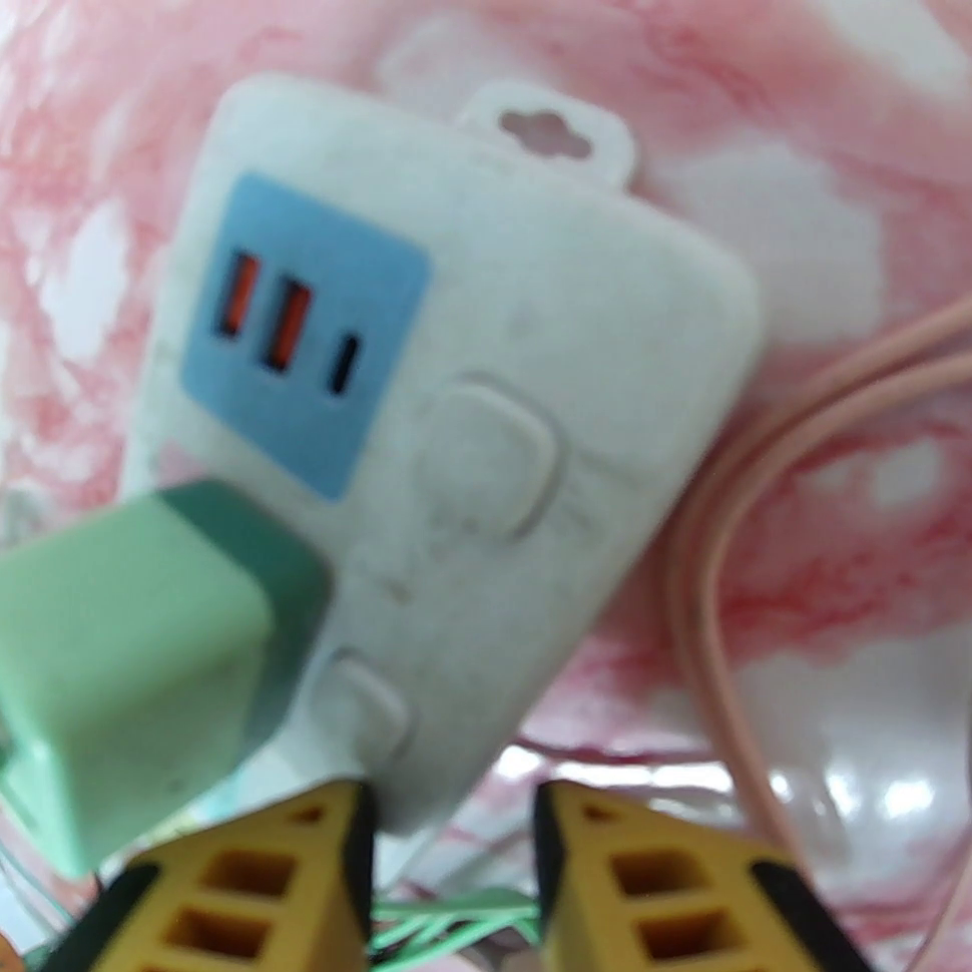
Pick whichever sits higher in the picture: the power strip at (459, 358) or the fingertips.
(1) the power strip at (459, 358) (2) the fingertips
(1) the power strip at (459, 358)
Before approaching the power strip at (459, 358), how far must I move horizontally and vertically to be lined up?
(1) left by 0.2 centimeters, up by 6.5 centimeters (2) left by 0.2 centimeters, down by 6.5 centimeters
(1) left by 0.2 centimeters, up by 6.5 centimeters
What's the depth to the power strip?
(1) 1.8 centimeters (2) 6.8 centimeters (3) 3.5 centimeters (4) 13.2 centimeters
(2) 6.8 centimeters
